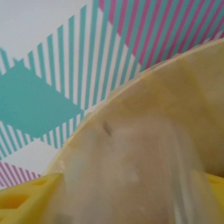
jaw tip to the bin near (219,93) distance (centimetres)	8.9
